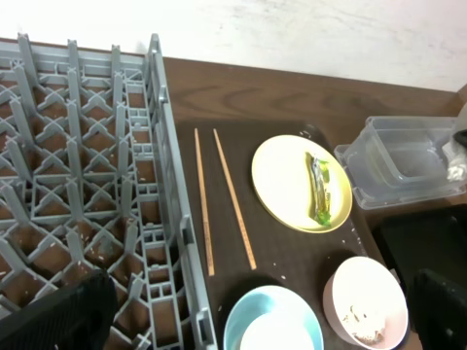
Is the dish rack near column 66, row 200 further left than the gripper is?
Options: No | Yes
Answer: Yes
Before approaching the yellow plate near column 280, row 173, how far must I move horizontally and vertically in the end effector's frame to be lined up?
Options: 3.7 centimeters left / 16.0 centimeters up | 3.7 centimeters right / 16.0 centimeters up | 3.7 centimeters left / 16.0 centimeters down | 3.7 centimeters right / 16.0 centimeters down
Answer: 3.7 centimeters right / 16.0 centimeters down
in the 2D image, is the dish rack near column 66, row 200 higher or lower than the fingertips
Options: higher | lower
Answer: higher
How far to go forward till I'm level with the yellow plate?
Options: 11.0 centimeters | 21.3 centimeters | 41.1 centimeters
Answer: 41.1 centimeters
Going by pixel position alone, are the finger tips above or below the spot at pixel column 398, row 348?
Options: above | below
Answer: above
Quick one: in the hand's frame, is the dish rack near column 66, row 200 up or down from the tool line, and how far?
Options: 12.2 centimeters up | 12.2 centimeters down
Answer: 12.2 centimeters down
